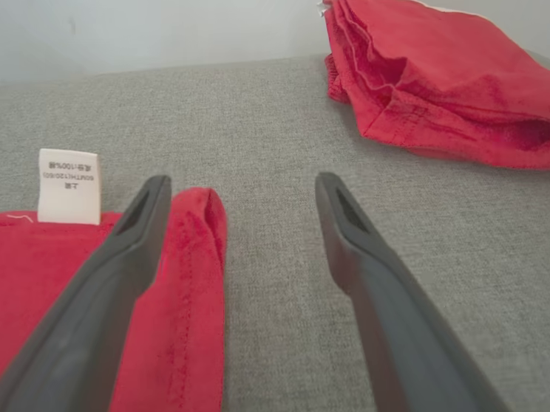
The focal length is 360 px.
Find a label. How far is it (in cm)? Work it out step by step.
Pixel: (70, 185)
Edges: (68, 222), (70, 151)
Span in pixels = √((70 − 68)² + (222 − 151)²) = 71 px
True span ≈ 3.2 cm
Distance = focal length × true span ÷ span in pixels = 360 × 3.2 ÷ 71 = 16.2 cm
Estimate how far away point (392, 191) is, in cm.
18.1
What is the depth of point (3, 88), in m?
0.31
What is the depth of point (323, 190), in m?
0.10
